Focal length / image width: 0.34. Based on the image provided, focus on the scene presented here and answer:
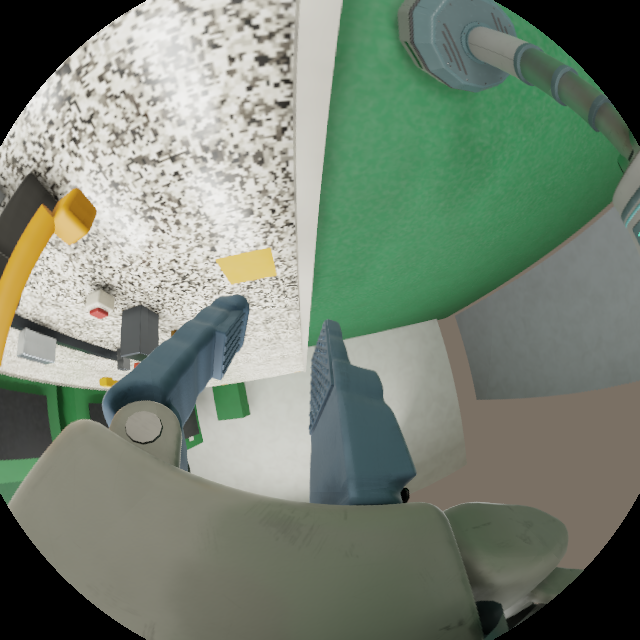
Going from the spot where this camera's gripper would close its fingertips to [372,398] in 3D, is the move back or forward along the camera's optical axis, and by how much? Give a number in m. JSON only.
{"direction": "back", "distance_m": 0.072}

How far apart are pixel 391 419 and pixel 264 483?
6593 millimetres

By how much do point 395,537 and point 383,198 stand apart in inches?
60.92

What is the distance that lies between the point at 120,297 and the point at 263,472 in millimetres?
6297

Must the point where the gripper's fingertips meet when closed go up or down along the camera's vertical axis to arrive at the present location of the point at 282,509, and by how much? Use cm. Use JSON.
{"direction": "down", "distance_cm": 1.7}

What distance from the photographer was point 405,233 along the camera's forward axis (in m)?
1.695

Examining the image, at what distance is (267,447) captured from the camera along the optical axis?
5037 millimetres

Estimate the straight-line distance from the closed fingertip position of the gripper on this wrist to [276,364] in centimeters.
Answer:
120.3

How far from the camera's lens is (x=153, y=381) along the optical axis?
0.156 feet

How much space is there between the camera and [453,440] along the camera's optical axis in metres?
5.306

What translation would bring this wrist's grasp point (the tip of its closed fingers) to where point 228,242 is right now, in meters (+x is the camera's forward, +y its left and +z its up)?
(0.071, 0.098, 0.097)

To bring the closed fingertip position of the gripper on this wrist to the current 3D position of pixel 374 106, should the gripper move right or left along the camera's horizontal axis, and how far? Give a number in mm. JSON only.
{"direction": "right", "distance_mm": 244}

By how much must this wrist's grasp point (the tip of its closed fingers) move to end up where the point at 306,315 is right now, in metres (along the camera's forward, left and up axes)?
(0.325, 0.027, 0.023)

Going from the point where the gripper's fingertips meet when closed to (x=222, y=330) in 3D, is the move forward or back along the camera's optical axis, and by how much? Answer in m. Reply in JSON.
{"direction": "back", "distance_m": 0.054}

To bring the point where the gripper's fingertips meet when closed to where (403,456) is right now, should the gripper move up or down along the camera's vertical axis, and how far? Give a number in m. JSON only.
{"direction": "down", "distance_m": 0.024}

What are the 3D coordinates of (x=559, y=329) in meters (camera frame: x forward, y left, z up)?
(2.853, -5.504, -0.218)

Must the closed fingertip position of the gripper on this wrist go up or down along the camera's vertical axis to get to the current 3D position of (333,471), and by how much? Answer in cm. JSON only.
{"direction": "down", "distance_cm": 2.8}

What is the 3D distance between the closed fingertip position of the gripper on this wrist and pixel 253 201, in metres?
0.135

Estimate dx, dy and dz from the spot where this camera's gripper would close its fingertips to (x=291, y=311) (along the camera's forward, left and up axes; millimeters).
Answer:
(325, 59, 31)

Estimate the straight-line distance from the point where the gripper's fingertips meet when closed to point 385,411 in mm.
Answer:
84
